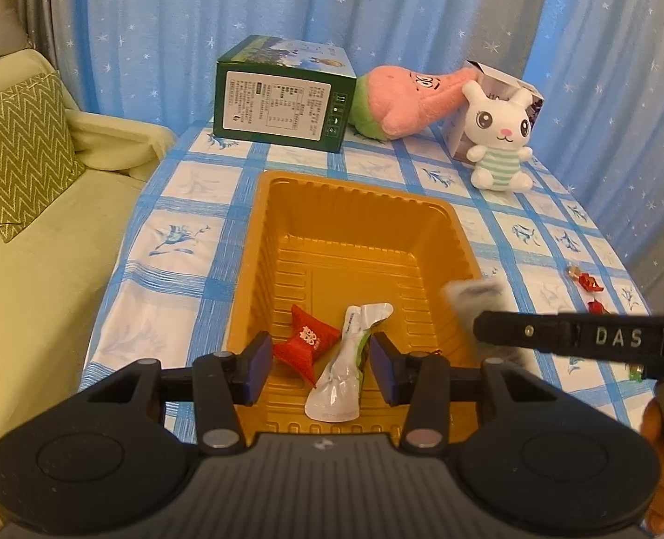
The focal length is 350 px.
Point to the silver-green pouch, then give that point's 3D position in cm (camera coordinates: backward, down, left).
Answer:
(346, 365), at (-24.7, 7.1, -1.1)

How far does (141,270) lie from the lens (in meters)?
0.297

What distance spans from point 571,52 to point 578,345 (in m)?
0.879

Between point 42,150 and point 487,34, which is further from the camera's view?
point 42,150

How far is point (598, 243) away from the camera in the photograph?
535 millimetres

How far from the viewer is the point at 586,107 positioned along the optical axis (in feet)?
2.077

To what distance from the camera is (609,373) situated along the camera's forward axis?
331 millimetres

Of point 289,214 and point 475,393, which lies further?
point 289,214

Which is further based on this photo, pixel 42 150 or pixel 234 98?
pixel 42 150

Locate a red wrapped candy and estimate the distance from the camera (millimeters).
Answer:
(305,341), 258 millimeters

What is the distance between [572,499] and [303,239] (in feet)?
1.165

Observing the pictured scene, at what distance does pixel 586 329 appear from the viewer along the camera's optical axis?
4.35 inches

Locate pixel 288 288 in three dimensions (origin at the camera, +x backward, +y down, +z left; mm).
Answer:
(-330, 18, 42)

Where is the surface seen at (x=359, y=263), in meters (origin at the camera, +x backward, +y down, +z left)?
(-0.372, -0.006, -0.029)

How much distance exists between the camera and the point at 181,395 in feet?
0.298

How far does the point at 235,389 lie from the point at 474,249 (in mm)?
405

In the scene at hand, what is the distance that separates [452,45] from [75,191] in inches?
43.08

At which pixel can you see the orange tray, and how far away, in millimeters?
(258,259), 262 millimeters

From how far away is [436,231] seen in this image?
1.222ft

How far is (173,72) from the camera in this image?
831mm
